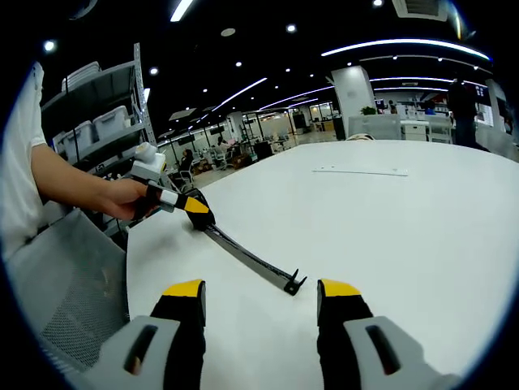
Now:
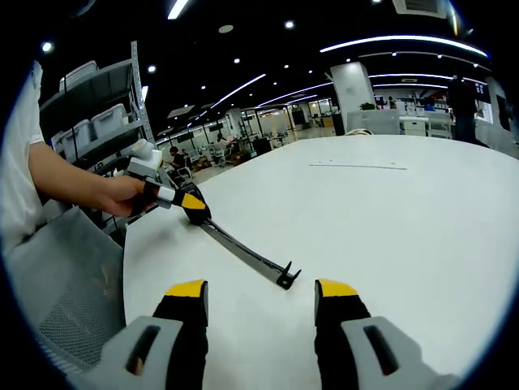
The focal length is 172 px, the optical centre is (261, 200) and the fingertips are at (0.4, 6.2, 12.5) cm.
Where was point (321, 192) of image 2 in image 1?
[324, 199]
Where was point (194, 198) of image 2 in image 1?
[197, 202]
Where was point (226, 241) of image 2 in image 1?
[231, 248]
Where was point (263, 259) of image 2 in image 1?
[270, 266]
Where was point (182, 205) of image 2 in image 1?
[185, 208]
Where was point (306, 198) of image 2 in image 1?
[308, 205]
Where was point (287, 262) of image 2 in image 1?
[294, 269]
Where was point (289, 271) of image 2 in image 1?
[295, 278]
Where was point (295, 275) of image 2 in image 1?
[301, 282]
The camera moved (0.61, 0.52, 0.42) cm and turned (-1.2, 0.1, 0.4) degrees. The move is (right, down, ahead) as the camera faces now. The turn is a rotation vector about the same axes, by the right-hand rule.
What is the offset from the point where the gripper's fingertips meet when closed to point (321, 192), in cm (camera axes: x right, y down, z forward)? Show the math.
Match in image 1: (324, 199)
Lens distortion: small
Without the rotation = (324, 199) rotated by (1.2, -0.1, -0.4) degrees = (324, 195)
Shift in x = 324 - 321 = 3 px, too small to triangulate
Depth ≈ 33.0 cm
Right of the camera ≈ 11.9 cm
Down from the camera ≈ -1.6 cm
From the fingertips = (right, down, depth) - fingertips = (11.9, -1.6, 33.0) - (0.4, 6.2, 12.5) = (11.5, -7.8, 20.5) cm
Is that point where the fingertips would close? no
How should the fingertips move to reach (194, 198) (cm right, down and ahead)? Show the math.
Match in image 1: (197, 202)
Lens distortion: small
Without the rotation = (197, 202) rotated by (1.2, -0.1, -0.4) degrees = (197, 199)
Shift in x = 197 - 194 = 3 px, too small to triangulate
Depth ≈ 33.1 cm
Right of the camera ≈ -13.8 cm
Down from the camera ≈ -0.5 cm
From the fingertips = (right, down, depth) - fingertips = (-13.8, -0.5, 33.1) - (0.4, 6.2, 12.5) = (-14.2, -6.7, 20.6) cm
Is that point where the fingertips would close? no
